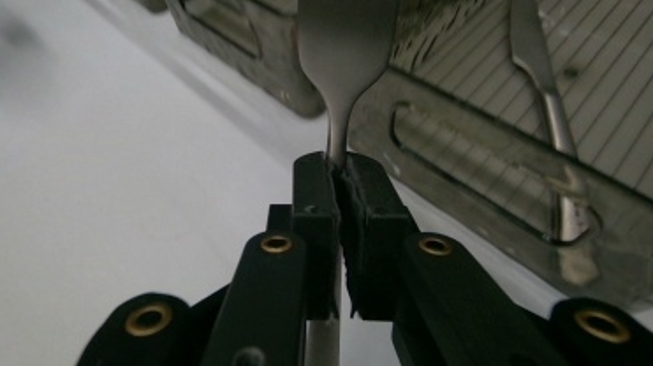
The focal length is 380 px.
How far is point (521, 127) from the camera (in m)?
0.21
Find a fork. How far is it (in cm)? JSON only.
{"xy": [345, 13], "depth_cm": 8.7}
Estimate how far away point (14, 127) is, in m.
0.27
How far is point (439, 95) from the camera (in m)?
0.14
